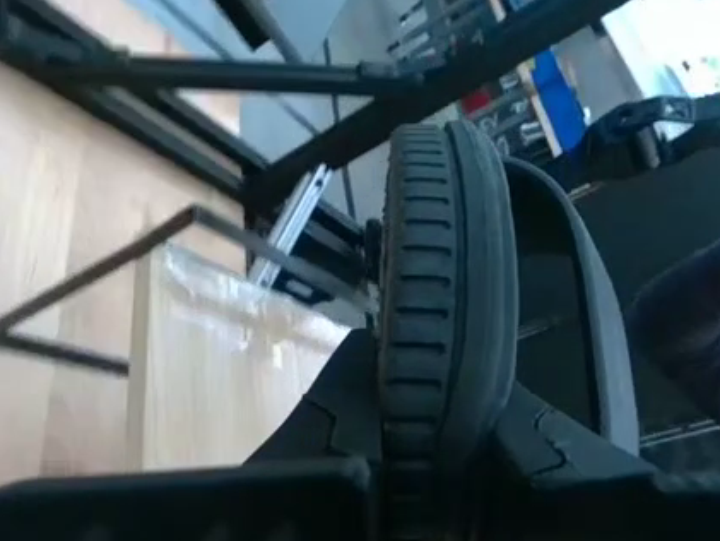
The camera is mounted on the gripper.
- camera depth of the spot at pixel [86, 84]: 46.2 centimetres
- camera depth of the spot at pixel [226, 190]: 59.7 centimetres
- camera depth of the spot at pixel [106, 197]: 46.1 centimetres
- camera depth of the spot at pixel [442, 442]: 7.1 centimetres
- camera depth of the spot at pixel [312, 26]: 81.5 centimetres
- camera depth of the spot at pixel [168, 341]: 26.1 centimetres
